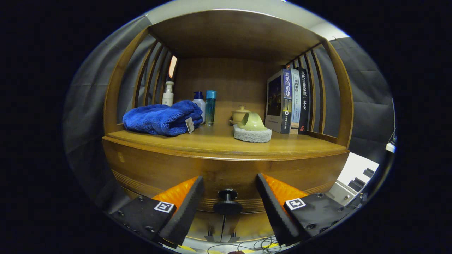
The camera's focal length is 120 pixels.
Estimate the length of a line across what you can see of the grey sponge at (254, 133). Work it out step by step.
Real size: about 7.5 cm
Edge pixels: (233, 131), (270, 136)
Size in pixels = sqrt((270 - 233)^2 + (136 - 131)^2) = 37 px
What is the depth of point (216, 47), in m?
0.365
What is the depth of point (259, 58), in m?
0.448
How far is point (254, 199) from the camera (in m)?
0.149
